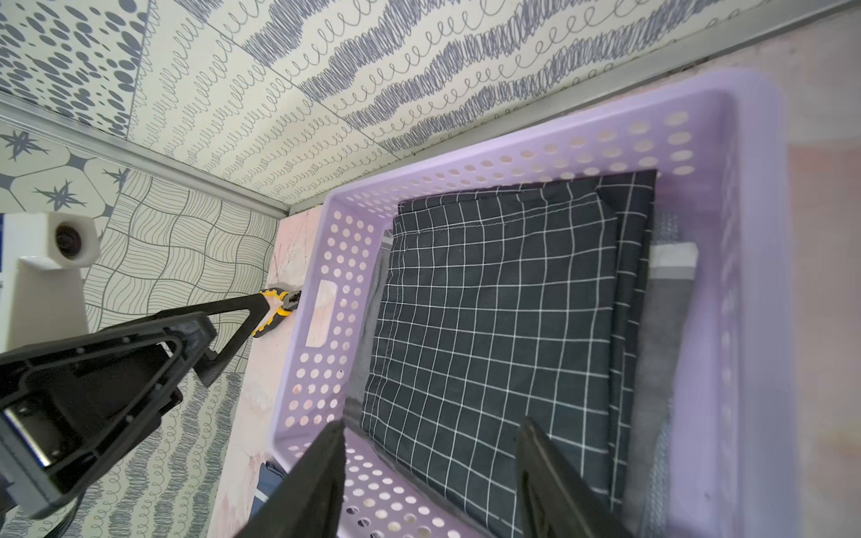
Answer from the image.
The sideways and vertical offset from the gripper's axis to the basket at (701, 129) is 13 cm to the right and 8 cm up.
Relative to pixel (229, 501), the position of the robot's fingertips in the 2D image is higher.
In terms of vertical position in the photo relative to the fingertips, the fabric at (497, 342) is further up.
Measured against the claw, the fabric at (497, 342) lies right.
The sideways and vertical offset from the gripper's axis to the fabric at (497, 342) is 5 cm to the right and 6 cm down.
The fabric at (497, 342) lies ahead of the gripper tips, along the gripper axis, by 11 cm.
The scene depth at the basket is 14 cm.
